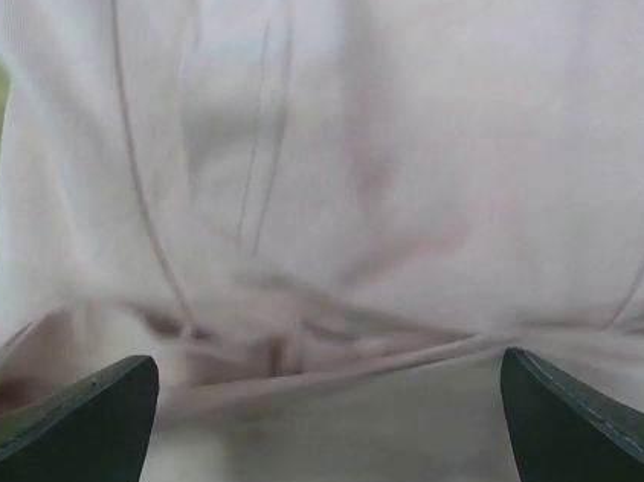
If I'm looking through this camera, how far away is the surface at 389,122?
183 millimeters
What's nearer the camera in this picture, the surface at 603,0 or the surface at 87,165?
the surface at 603,0
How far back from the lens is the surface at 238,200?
192 millimeters
